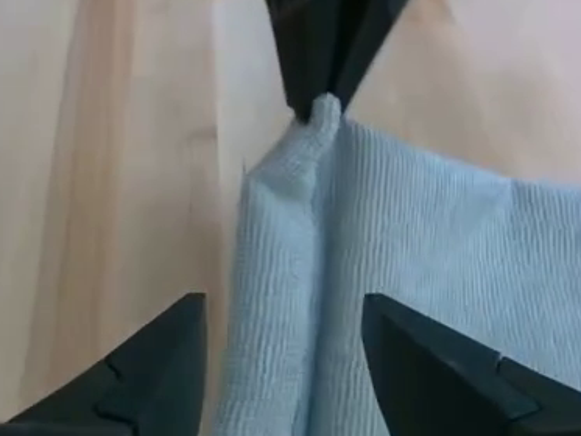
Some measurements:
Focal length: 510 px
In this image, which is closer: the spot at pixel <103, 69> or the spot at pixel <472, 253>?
the spot at pixel <472, 253>
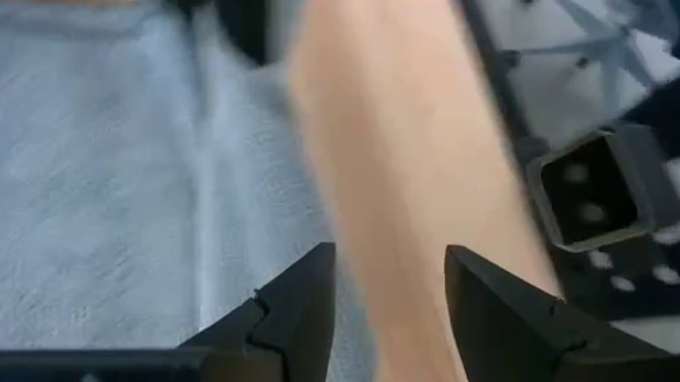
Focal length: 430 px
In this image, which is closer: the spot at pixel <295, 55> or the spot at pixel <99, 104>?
the spot at pixel <99, 104>
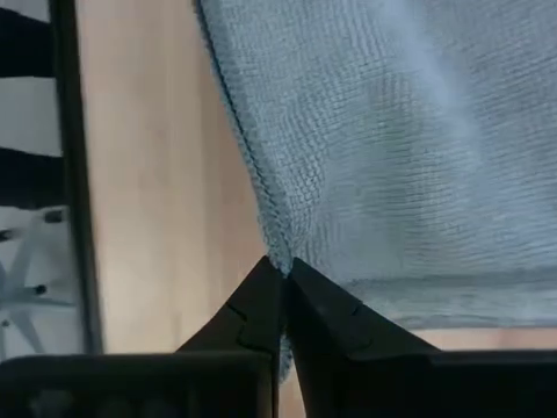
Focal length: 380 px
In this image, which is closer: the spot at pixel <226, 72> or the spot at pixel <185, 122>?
the spot at pixel <226, 72>
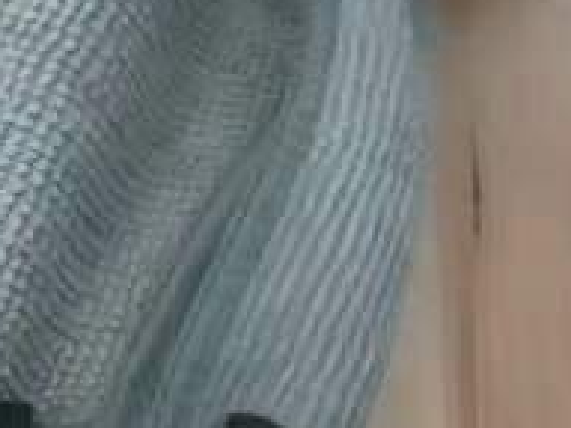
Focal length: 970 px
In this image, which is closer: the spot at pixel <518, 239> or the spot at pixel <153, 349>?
the spot at pixel <153, 349>
